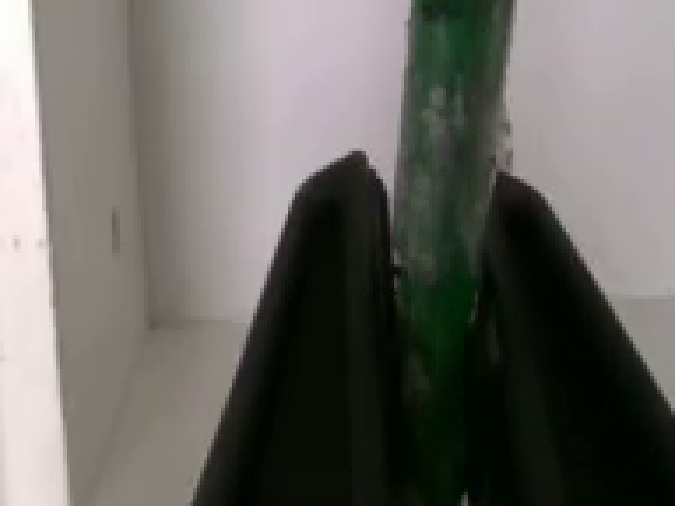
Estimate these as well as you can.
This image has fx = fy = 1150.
Camera-wise, the spot at pixel (x=152, y=1) or the spot at pixel (x=15, y=57), which is closer?
Answer:
the spot at pixel (x=15, y=57)
I wonder if the spot at pixel (x=19, y=187) is further away from the camera than the spot at pixel (x=110, y=170).
Answer:
no
Say the depth of the spot at pixel (x=36, y=367). Roughly is fine. Spell it out.
Answer:
eighteen centimetres
Could you check if the spot at pixel (x=648, y=310) is closer to the camera than 10 centimetres?
Answer:
no
How far does the spot at pixel (x=174, y=177) lie from the point of view of this shot? Roughly is fine. Spell it out.
Answer:
thirty-one centimetres
What's the straight distance from the spot at pixel (x=110, y=170) over to the spot at pixel (x=19, y=187)? Roughly is fine. Spell it out.
Answer:
eight centimetres
